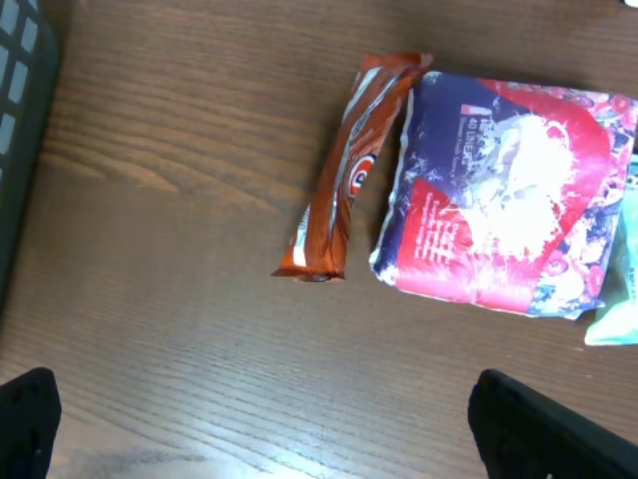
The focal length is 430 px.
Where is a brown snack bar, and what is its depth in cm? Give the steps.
Pixel: (351, 160)
Edges: (306, 280), (402, 53)
Size in pixels = √((402 - 306)² + (280 - 53)²) = 246 px
Actual size ≈ 17.1 cm
Distance = focal length · actual size / size in pixels = 430 · 17.1 / 246 = 29.9 cm
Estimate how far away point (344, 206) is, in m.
0.287
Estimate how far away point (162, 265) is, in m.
0.325
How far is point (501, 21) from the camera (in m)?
0.310
